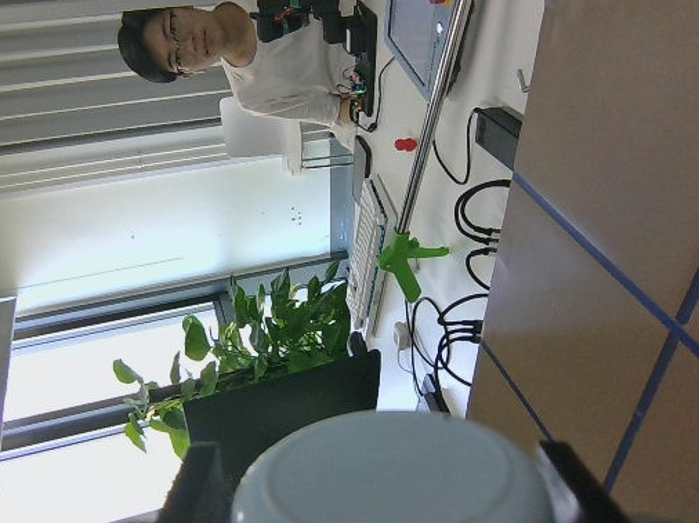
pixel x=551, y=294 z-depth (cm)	64.6
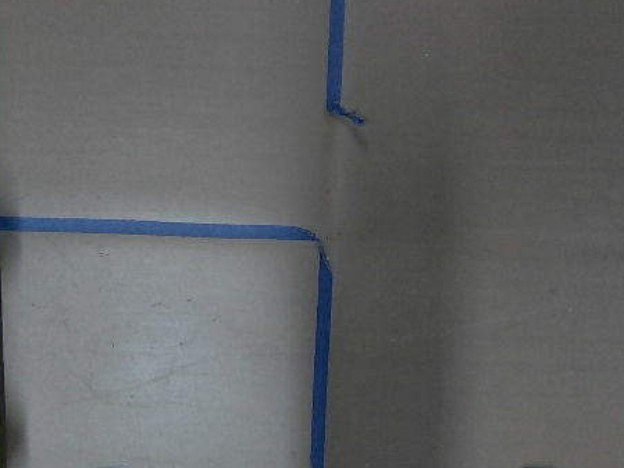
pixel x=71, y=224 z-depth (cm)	44.9
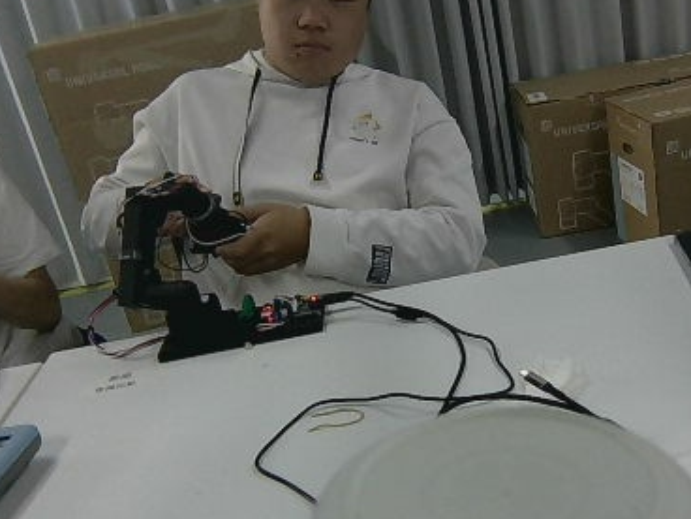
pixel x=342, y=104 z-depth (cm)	139.6
